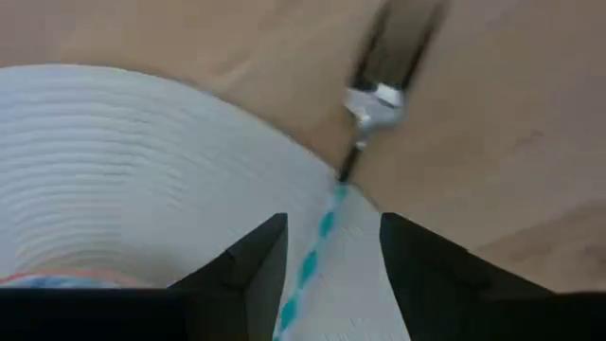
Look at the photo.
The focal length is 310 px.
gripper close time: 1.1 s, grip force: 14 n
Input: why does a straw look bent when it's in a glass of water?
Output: light changes direction as it passes between water and air, which is called refraction.
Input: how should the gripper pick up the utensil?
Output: pinch it across the striped handle
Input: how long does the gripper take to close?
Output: the gripper takes 1.1 s to close.
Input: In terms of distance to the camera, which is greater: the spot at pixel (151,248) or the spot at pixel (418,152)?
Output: the spot at pixel (151,248)
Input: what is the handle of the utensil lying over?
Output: the white ridged round thing
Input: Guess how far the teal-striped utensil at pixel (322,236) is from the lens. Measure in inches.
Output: about 5.7 inches
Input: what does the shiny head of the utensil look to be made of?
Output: metal
